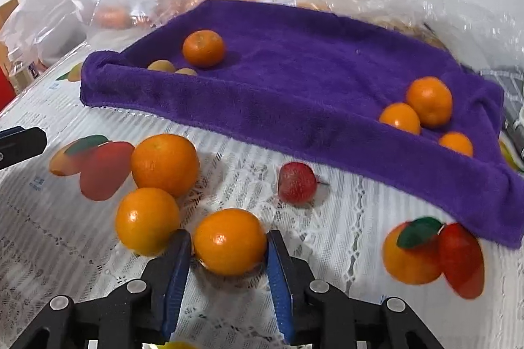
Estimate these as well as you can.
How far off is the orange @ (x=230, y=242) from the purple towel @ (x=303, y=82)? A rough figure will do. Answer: 7 inches
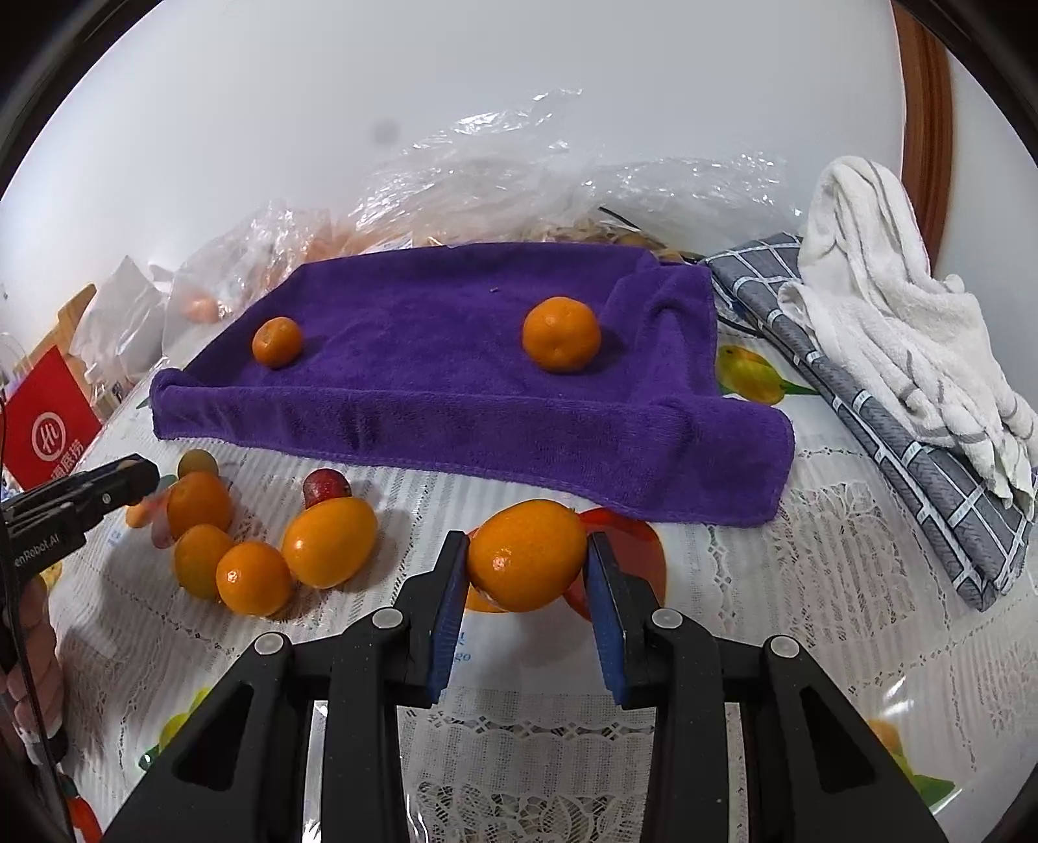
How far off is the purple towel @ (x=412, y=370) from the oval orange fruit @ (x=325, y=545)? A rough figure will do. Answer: 5 inches
